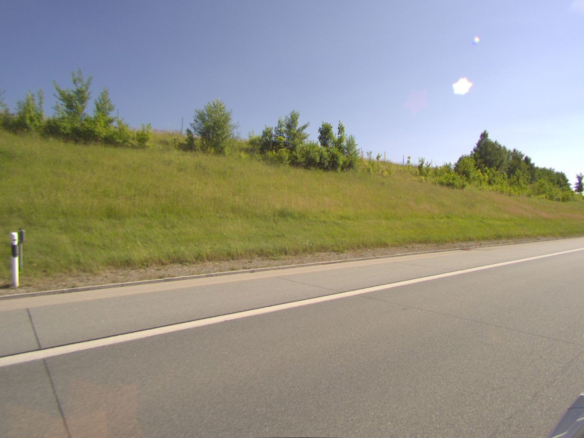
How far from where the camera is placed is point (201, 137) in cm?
2380

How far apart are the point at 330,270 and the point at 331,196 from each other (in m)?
11.7

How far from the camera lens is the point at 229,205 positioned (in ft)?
49.8

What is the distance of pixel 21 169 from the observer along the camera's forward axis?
41.6 feet

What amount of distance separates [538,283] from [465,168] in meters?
44.7

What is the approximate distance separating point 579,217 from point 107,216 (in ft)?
181

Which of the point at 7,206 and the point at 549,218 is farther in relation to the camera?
the point at 549,218

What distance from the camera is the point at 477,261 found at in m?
12.2

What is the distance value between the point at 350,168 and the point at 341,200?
10019mm

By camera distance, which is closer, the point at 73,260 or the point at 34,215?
the point at 73,260

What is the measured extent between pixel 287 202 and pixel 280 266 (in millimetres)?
6610

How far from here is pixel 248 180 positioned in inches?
766

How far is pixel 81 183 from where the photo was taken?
42.9 ft

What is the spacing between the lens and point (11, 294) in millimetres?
7146

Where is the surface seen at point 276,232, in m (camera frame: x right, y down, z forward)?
(-0.61, 0.51, 14.23)

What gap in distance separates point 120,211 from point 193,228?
7.82 ft

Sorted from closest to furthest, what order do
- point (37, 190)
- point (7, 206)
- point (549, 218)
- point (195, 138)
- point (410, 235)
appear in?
point (7, 206), point (37, 190), point (410, 235), point (195, 138), point (549, 218)

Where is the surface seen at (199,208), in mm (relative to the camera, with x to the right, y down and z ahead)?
(-3563, -402, 14173)

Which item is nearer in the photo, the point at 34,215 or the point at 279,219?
the point at 34,215

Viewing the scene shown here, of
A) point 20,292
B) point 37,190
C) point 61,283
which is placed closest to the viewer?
point 20,292

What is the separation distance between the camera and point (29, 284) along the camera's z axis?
25.4ft

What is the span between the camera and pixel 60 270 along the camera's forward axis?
8.79 m

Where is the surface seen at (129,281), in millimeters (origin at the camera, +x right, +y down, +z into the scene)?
(-3781, 1399, 8533)
